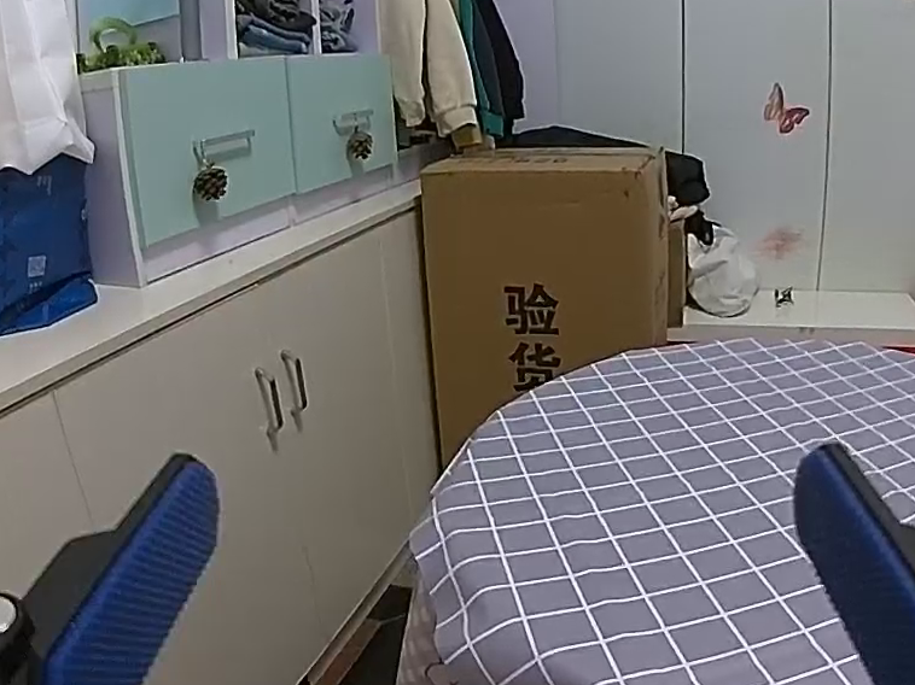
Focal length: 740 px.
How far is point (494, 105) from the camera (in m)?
1.645
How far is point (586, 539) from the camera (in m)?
0.485
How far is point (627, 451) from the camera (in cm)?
60.0
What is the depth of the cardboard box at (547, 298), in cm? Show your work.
Actual size ≈ 47.5 cm
Edge pixels: (429, 308), (668, 288)
Size in pixels = √((668 - 429)² + (308 - 288)²) = 240 px
Distance = focal length × actual size / size in pixels = 740 × 47.5 / 240 = 146.5 cm
